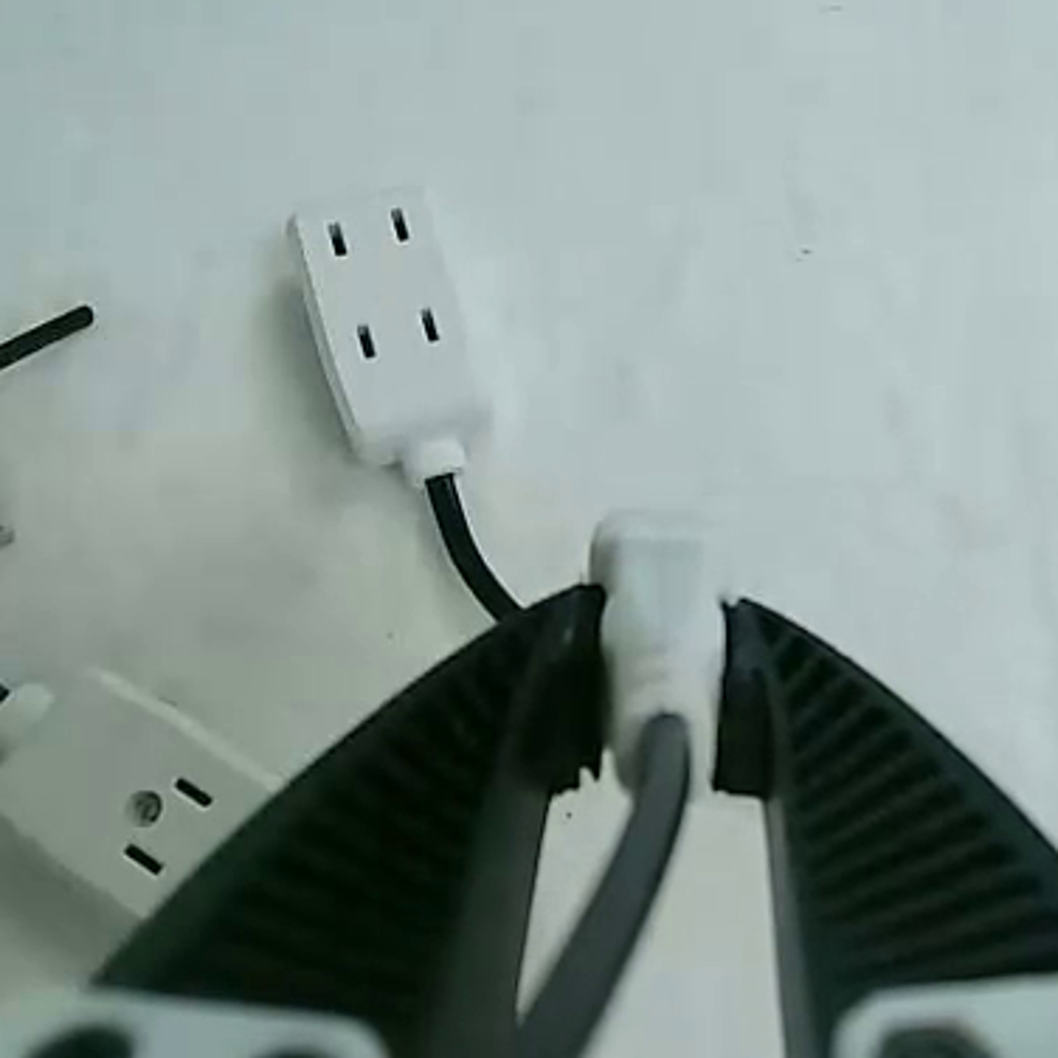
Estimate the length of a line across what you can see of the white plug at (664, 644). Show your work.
Real size: about 1.2 cm
Edge pixels: (603, 652), (721, 638)
Size in the image = sqrt((721 - 603)^2 + (652 - 638)^2) = 119 px
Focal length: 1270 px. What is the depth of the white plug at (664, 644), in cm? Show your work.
Depth = focal length * real size / size in the image = 1270 * 1.2 / 119 = 12.8 cm
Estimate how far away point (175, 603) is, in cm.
23.8
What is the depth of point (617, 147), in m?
0.28
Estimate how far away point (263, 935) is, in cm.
8.6
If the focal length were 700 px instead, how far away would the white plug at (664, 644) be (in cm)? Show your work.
Depth = focal length * real size / size in the image = 700 * 1.2 / 119 = 7.1 cm
